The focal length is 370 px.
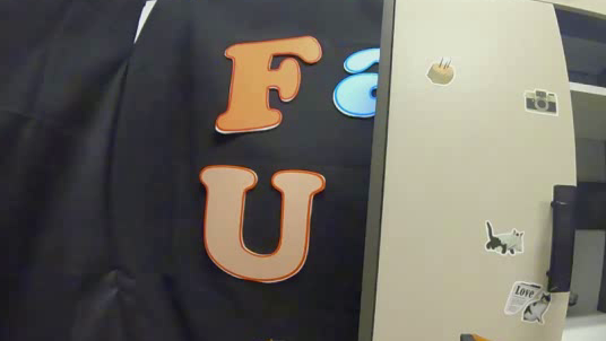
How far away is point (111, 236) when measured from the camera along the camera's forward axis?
0.876 meters

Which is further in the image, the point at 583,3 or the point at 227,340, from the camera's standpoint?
the point at 227,340

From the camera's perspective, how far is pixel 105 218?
0.871m

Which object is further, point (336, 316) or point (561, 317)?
point (336, 316)

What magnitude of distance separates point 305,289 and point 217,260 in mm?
248

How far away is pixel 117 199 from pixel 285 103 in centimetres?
54.8

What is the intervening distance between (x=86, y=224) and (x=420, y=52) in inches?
34.50

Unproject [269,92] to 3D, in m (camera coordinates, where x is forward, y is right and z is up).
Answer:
(0.966, -0.096, 0.242)

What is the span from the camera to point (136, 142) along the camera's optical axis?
0.939m

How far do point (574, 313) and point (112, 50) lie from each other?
1.409 metres

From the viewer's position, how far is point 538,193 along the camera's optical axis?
1.245ft

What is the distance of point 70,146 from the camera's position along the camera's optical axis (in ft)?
2.551

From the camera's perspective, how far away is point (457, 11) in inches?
17.86

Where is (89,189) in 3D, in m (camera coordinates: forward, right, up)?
(0.834, -0.566, -0.050)

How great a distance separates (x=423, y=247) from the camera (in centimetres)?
40.4

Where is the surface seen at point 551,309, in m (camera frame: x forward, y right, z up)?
(0.348, 0.308, -0.205)

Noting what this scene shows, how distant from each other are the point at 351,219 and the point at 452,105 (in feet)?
1.627

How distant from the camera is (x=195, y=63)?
3.334ft

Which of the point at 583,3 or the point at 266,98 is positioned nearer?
the point at 583,3

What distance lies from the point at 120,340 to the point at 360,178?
838 millimetres

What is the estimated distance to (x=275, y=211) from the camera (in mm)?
900
